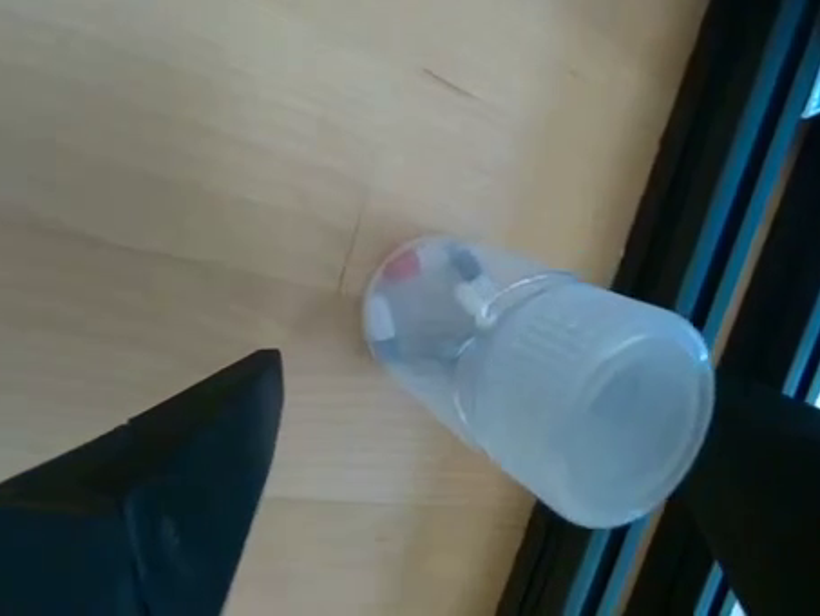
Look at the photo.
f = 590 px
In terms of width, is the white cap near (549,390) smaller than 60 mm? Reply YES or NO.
YES.
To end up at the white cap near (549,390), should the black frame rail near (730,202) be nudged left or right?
left
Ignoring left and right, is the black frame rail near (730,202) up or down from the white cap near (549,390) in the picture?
up
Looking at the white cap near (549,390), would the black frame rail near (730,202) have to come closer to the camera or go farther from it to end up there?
closer
